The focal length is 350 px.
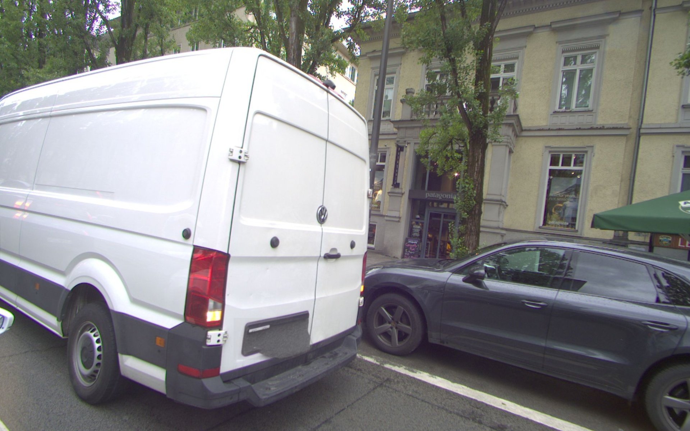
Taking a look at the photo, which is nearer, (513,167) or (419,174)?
(513,167)

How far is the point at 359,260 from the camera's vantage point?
131 inches

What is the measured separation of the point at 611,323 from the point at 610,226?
4760 mm

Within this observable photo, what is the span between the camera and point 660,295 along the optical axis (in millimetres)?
3257

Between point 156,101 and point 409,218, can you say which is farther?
point 409,218

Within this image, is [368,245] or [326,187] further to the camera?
[368,245]

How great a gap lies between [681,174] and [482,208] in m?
8.37

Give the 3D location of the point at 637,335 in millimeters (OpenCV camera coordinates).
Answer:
(2633, 962, 3206)

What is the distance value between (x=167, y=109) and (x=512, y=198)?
1423cm

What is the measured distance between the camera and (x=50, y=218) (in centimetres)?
303

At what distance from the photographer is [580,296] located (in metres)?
3.44

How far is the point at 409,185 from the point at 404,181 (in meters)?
0.29

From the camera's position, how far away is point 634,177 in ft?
40.5

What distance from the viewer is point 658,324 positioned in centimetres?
311

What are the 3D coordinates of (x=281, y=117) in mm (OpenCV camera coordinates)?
(-427, -675, 2317)

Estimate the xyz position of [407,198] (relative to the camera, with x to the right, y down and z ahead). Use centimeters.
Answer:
(256, -109, 1485)

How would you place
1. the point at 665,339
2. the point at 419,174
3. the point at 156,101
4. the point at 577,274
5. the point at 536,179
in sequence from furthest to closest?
the point at 419,174, the point at 536,179, the point at 577,274, the point at 665,339, the point at 156,101

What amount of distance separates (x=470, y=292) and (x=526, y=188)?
1180 cm

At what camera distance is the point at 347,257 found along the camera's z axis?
3.06m

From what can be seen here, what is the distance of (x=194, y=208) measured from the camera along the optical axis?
6.92 feet

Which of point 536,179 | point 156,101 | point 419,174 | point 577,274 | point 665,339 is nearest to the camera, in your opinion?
point 156,101

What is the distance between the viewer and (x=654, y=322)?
10.3 ft

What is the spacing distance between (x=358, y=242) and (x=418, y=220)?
12174 mm
